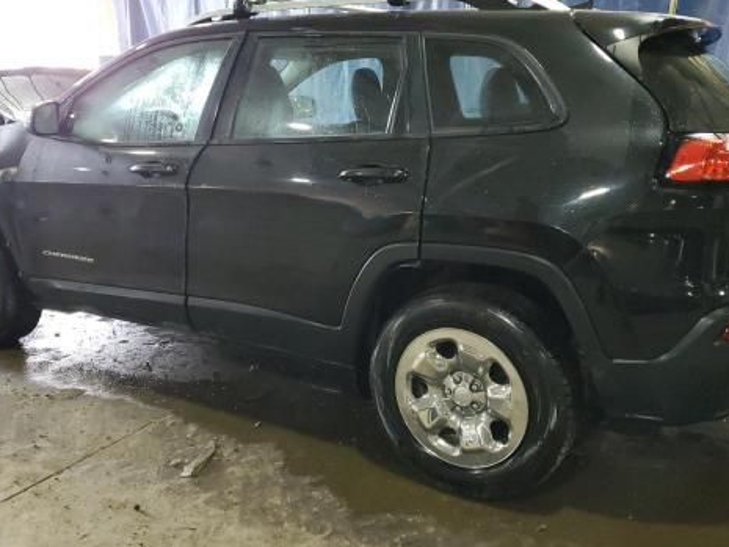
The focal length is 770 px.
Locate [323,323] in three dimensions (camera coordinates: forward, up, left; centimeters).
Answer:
(296, -19, 16)

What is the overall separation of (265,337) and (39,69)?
4272 millimetres

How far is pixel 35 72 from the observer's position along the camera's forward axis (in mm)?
6184

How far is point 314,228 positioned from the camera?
287cm

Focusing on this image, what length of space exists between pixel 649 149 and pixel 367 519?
1.52 metres

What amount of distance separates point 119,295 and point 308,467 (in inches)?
48.3

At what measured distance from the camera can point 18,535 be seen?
8.39ft

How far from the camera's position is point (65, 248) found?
366cm

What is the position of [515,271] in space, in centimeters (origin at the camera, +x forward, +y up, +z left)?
(261, 1, -51)

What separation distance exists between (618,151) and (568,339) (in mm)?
660

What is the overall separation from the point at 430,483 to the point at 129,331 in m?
2.36

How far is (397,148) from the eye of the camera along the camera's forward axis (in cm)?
271

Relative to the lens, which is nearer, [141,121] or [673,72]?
[673,72]

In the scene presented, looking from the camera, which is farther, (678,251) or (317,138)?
(317,138)

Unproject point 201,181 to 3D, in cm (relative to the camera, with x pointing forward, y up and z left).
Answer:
(312, 38, 66)

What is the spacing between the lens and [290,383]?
3764mm

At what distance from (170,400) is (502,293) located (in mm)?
1735

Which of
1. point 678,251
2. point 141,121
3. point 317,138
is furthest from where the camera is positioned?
point 141,121

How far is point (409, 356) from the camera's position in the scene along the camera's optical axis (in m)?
2.77

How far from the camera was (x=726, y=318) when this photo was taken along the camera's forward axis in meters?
2.33

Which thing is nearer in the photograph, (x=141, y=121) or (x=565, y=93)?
(x=565, y=93)

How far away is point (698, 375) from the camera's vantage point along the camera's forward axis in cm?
238

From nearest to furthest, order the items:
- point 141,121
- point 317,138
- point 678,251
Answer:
point 678,251 → point 317,138 → point 141,121
